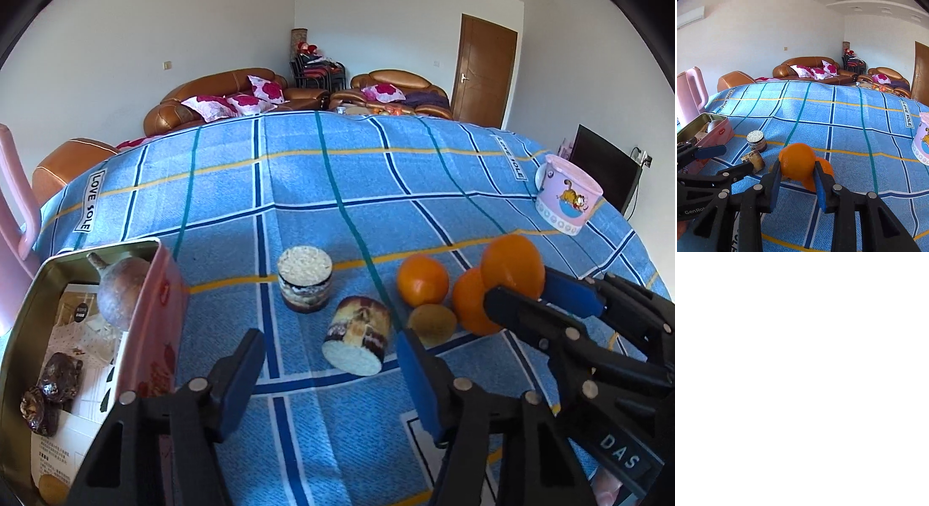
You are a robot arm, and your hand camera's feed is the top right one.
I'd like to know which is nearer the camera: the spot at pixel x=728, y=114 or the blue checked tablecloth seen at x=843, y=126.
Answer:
the blue checked tablecloth seen at x=843, y=126
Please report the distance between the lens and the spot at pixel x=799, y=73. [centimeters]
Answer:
211.2 cm
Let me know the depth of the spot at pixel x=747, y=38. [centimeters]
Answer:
167.8 cm
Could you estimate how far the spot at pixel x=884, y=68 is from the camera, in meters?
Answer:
2.615 m
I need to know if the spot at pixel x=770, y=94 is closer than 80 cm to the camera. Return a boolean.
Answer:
true
